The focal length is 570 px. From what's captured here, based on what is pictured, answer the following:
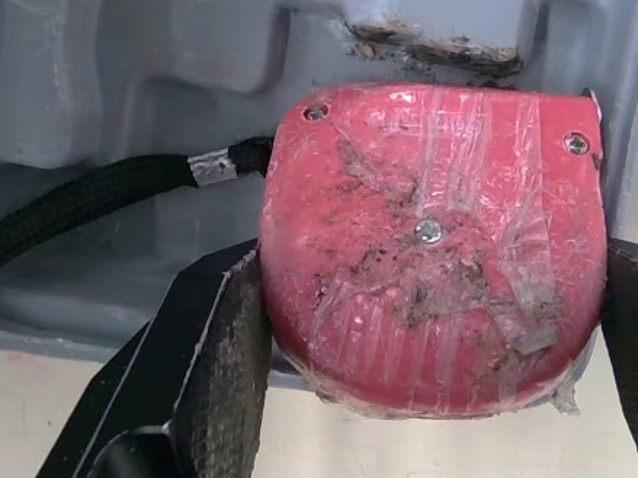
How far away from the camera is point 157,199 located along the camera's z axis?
4.32 inches

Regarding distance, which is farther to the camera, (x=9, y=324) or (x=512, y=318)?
(x=9, y=324)

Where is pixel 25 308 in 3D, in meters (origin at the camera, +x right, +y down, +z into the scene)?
(-0.050, 0.012, 0.103)

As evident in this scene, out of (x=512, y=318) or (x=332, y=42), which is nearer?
(x=512, y=318)

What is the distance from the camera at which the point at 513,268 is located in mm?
84

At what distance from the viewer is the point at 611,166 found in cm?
9.9

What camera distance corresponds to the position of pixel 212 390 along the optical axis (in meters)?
0.069

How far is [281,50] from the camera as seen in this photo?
0.103m

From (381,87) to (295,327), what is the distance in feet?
0.141

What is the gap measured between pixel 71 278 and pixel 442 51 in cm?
7.7

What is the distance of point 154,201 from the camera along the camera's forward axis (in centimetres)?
11.0

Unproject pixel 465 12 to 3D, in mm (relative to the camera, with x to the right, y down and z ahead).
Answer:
(26, -40, 97)

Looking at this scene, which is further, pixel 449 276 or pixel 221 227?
pixel 221 227

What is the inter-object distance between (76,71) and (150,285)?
0.127ft

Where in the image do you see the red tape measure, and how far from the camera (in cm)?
(427, 257), 8.5 cm

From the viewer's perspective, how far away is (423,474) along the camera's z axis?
0.428 feet

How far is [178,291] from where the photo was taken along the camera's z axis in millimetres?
78
